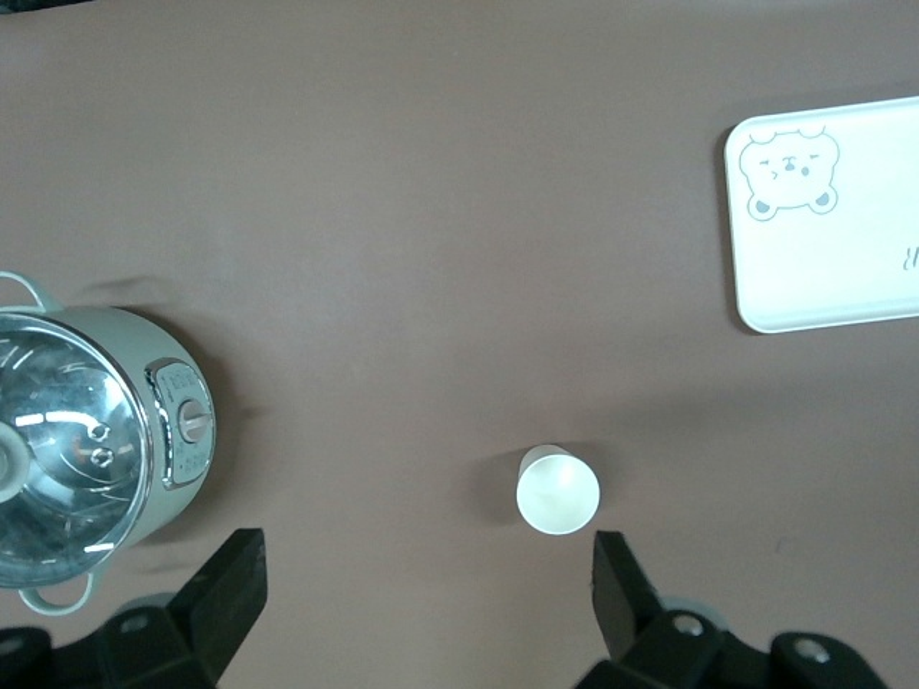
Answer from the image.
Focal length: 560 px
<question>Given that the cream bear tray near [822, 180] won't move, must the cup go left or right to reach it? Return JSON.</question>
<answer>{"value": "right"}</answer>
<question>Is the cup skinnier than 5 cm? Return JSON.</question>
<answer>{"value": false}</answer>
<question>What vertical direction in the picture is the cream bear tray near [822, 180] from the cup, up or down? Return JSON.</question>
<answer>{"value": "up"}</answer>
